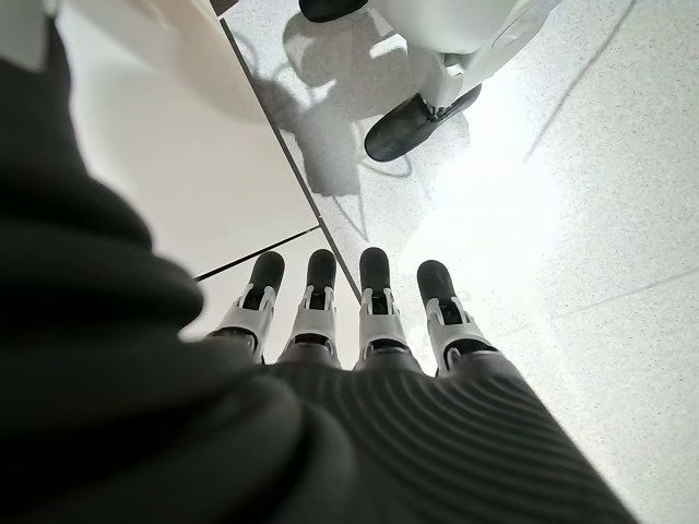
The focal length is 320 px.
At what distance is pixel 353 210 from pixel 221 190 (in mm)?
321

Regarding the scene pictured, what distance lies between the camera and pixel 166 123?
0.904ft

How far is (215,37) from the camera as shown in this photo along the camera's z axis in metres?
0.461

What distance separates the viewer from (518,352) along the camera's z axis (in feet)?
1.779

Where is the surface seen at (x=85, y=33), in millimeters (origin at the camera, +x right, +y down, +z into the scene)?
(-172, -169, 235)

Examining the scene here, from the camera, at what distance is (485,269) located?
0.533 m

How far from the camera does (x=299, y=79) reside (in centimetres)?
57.2

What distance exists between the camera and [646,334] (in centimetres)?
48.3

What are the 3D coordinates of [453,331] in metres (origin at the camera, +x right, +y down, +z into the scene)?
(0.039, 0.020, 0.095)

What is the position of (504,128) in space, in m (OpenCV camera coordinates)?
(0.273, -0.202, 0.483)

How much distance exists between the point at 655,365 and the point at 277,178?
25.21 inches

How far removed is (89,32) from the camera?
23.7 centimetres

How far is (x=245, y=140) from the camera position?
403 millimetres

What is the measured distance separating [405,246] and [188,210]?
406 mm

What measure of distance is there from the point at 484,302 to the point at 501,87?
33.0 centimetres

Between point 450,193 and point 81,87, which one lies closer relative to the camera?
point 81,87

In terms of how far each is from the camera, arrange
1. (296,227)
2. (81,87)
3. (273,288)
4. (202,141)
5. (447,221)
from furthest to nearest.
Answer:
1. (447,221)
2. (296,227)
3. (202,141)
4. (81,87)
5. (273,288)

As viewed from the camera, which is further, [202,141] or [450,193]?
[450,193]

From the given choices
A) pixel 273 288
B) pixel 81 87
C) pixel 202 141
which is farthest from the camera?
pixel 202 141

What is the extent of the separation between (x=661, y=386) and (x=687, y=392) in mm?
43

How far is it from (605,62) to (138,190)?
0.592 metres

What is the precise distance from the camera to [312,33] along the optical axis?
1.809ft

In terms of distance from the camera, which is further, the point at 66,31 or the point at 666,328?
the point at 666,328
